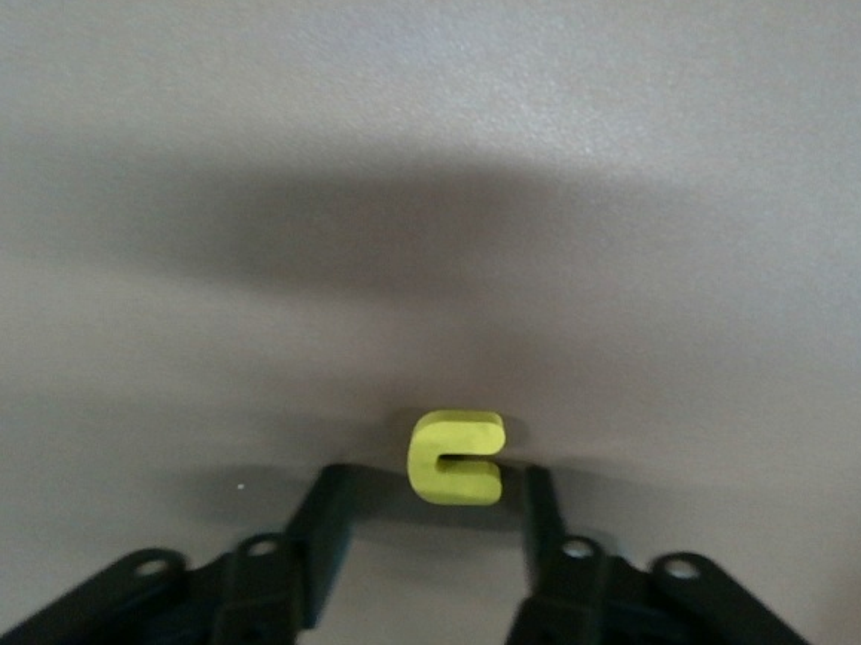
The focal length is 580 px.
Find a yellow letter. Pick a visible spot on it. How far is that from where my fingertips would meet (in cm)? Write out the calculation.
Where the fingertips would meet: pixel (441, 500), depth: about 16.4 cm
Yellow letter: pixel (461, 482), depth: about 14.7 cm
Ahead = object depth - fingertip depth = 14.7 - 16.4 = -1.7 cm
Right of the fingertips: about 0.6 cm
Down from the fingertips: about -1.1 cm
Distance = sqrt(ahead^2 + right^2 + down^2) = sqrt((-1.7)^2 + 0.6^2 + (-1.1)^2) = 2.1 cm
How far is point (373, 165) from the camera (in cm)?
13.8
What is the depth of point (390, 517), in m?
0.157
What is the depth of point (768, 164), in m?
0.140
